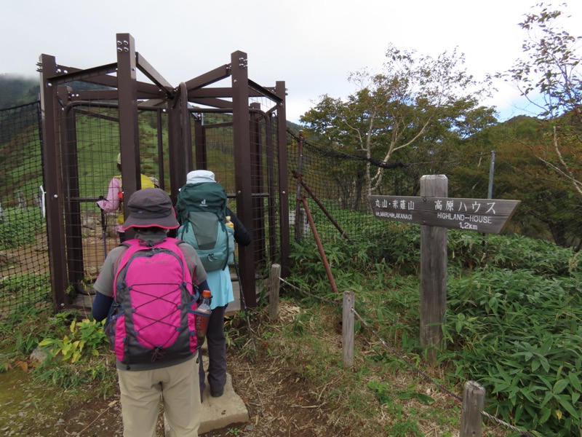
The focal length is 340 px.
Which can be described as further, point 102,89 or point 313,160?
point 313,160

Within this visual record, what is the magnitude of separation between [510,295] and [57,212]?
4.80 m

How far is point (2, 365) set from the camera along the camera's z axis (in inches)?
123

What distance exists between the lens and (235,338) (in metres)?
3.56

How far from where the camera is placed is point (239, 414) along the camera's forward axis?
254cm

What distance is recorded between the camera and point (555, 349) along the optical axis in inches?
98.4

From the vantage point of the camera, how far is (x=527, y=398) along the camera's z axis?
2.26 metres

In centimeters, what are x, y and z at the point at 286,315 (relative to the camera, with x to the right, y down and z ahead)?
(-5, 111, 385)

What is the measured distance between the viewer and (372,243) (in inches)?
215

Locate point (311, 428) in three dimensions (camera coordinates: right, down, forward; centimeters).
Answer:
(15, 154, 246)

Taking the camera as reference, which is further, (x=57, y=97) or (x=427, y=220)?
(x=57, y=97)

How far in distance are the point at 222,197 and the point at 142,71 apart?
183 cm

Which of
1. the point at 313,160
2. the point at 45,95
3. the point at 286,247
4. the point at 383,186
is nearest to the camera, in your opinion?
the point at 45,95

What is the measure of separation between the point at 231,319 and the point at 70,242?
2.14 m

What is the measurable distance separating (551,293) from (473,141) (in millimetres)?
15005

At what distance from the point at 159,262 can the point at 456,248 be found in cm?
507

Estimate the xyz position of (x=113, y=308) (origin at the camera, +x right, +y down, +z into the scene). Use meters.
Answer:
(-0.90, 0.45, 1.70)

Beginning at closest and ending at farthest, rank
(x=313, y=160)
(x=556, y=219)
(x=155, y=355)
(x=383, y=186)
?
(x=155, y=355) < (x=313, y=160) < (x=383, y=186) < (x=556, y=219)

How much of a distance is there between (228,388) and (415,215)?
220 centimetres

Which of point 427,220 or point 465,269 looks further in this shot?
point 465,269

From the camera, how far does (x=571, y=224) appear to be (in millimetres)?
12367

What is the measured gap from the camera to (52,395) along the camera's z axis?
2.80m

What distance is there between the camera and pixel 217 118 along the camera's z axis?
6355mm
